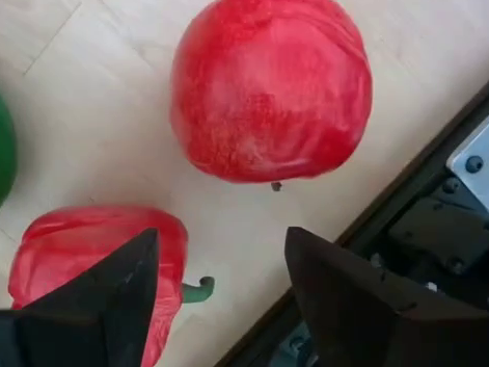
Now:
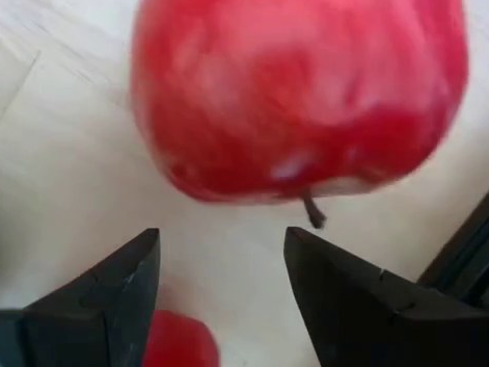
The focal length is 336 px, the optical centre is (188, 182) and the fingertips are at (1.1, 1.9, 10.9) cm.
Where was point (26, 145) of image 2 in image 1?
[61, 71]
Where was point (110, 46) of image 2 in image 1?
[135, 6]
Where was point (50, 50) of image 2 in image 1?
[88, 2]
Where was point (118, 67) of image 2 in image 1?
[140, 23]
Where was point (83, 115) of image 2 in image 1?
[108, 56]
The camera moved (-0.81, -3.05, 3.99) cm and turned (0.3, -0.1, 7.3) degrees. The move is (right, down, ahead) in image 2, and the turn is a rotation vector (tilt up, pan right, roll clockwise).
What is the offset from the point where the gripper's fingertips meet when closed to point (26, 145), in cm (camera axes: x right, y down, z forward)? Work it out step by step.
Same point in image 1: (61, 71)
Lens distortion: small
Corrected for the turn = (61, 71) rotated by (-0.3, 0.1, -7.3) degrees = (49, 90)
Shift in y = 90 − 145 = -55 px
Pixels from centre = 90 − 182 = -92 px
Depth = (focal length × move down − pixels from centre × move ahead) ÷ shift = (336 × (-3.05) − (-92) × 3.99) ÷ (-55) = (-1024.8 − (-367.08)) ÷ (-55) = -657.72 ÷ (-55) = 12.0 cm
Right of the camera = (x − centre x) × depth ÷ focal length = (26 − 188) × 12.0 ÷ 336 = -5.8 cm
Down from the camera = (y − centre y) × depth ÷ focal length = (145 − 182) × 12.0 ÷ 336 = -1.3 cm
Offset = (right, down, depth) − fingertips = (-5.8, -1.3, 12.0) − (1.1, 1.9, 10.9) = (-6.9, -3.2, 1.1) cm
If I closed now, would that point be between the fingertips? no
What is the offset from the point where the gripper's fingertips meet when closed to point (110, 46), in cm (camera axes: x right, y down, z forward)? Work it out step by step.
Same point in image 1: (135, 6)
Lens distortion: small
Corrected for the turn = (135, 6) rotated by (-0.3, 0.1, -7.3) degrees = (114, 16)
Shift in y = 16 − 46 = -30 px
Pixels from centre = 16 − 182 = -166 px
Depth = (focal length × move down − pixels from centre × move ahead) ÷ shift = (336 × (-3.05) − (-166) × 3.99) ÷ (-30) = (-1024.8 − (-662.34)) ÷ (-30) = -362.46 ÷ (-30) = 12.1 cm
Right of the camera = (x − centre x) × depth ÷ focal length = (110 − 188) × 12.1 ÷ 336 = -2.8 cm
Down from the camera = (y − centre y) × depth ÷ focal length = (46 − 182) × 12.1 ÷ 336 = -4.9 cm
Offset = (right, down, depth) − fingertips = (-2.8, -4.9, 12.1) − (1.1, 1.9, 10.9) = (-3.9, -6.8, 1.2) cm
If I closed now, would that point be between the fingertips? no
